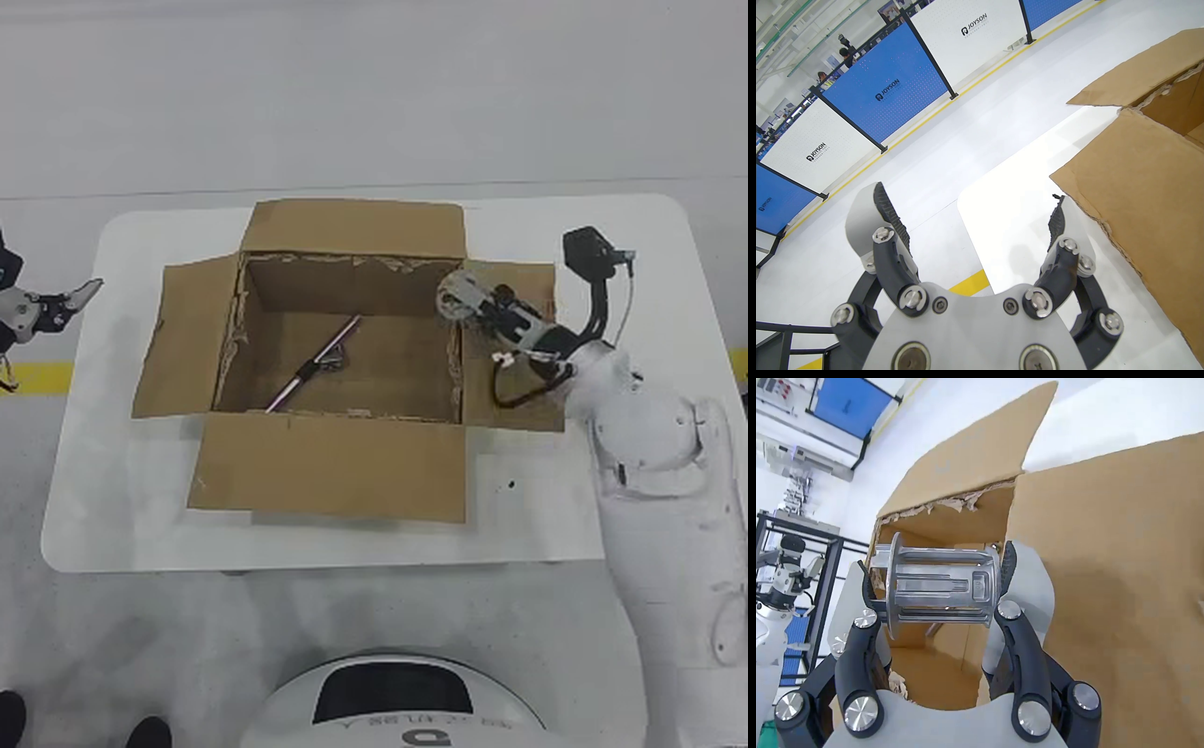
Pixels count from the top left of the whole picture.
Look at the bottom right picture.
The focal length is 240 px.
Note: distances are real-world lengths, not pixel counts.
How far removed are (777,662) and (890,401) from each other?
4030 millimetres

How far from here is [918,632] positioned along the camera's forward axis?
45.6 centimetres

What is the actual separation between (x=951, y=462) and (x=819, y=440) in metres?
4.71

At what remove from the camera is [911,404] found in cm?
290.3

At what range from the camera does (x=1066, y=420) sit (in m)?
0.35

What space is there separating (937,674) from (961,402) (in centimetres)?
226.9

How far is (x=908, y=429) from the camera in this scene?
2774 millimetres

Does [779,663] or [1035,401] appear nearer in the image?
[1035,401]

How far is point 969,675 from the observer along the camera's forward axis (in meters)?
0.38

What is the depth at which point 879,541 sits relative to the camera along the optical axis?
0.39 m

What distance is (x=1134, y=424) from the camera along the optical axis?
11.27 inches

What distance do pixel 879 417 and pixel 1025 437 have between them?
461.6 cm

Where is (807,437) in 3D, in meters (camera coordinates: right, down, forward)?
(-2.897, -2.059, 3.530)

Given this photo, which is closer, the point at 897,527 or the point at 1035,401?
the point at 1035,401

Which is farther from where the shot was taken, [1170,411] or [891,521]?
[891,521]

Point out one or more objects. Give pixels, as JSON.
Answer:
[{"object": "ribbed metal cylinder", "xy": [940, 591]}]

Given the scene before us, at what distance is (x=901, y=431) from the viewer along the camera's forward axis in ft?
9.70

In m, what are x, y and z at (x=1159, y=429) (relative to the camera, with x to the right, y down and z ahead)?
(0.196, -0.145, 0.266)
